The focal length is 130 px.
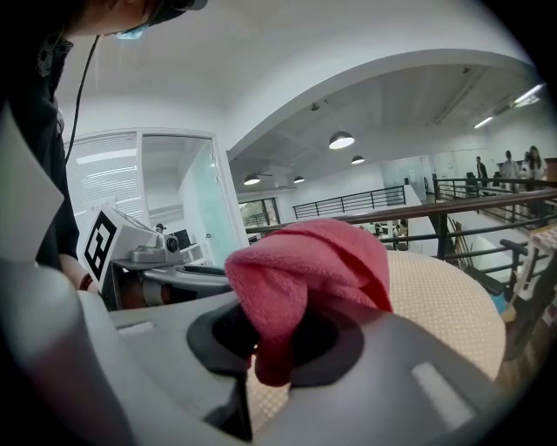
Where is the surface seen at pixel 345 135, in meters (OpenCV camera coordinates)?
(1.257, -1.640, 2.100)

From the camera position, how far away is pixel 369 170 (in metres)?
5.102

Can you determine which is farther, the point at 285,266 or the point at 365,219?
the point at 365,219

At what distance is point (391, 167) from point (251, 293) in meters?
7.308

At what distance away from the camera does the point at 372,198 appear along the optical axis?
17.625ft

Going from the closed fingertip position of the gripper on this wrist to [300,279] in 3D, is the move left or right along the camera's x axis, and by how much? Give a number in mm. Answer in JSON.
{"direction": "right", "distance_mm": 19}

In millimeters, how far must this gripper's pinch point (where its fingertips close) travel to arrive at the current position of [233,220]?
1721

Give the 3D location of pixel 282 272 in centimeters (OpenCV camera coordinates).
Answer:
(0.1, 2.9, 7.2)

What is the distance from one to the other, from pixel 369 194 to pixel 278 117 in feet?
19.718

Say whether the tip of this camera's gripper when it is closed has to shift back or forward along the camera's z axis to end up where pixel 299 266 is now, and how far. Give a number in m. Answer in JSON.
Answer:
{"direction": "back", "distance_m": 0.038}

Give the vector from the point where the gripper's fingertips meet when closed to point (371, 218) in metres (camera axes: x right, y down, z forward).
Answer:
(0.736, -0.077, 0.825)

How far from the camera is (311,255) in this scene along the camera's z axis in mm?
71

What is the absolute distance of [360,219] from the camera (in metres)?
0.986

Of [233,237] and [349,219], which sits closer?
[349,219]

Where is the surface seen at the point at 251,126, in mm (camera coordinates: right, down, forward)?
(-345, -1154, 1386)

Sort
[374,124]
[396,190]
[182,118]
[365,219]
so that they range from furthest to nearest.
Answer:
[396,190] → [374,124] → [182,118] → [365,219]

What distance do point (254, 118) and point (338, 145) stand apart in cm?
186.1

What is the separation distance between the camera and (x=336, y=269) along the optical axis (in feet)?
0.234

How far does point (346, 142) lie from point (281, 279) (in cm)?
306.6

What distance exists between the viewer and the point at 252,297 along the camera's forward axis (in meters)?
0.068

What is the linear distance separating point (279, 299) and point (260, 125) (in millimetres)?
1766

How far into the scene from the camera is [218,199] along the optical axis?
67.70 inches

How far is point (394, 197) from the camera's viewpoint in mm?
4897

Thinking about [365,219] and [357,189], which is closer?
[365,219]

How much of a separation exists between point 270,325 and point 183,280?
0.080 meters

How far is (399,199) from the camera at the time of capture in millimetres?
4752

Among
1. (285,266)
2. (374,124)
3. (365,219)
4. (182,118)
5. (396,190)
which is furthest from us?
(396,190)
